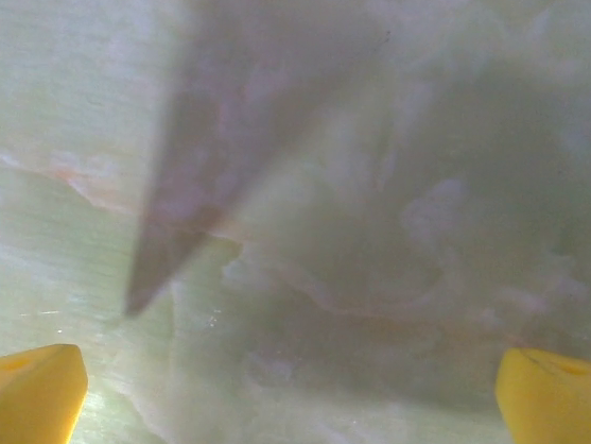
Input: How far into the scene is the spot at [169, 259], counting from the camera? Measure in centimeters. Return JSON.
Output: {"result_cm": 9.4}
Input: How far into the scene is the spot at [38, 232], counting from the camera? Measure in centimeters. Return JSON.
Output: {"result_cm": 9.4}
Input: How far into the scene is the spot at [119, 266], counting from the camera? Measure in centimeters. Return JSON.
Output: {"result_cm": 9.5}
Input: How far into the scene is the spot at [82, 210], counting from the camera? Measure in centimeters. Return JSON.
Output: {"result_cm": 9.2}
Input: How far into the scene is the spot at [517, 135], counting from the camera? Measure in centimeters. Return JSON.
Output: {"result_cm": 8.4}
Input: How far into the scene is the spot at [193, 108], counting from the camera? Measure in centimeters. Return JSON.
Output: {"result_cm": 8.6}
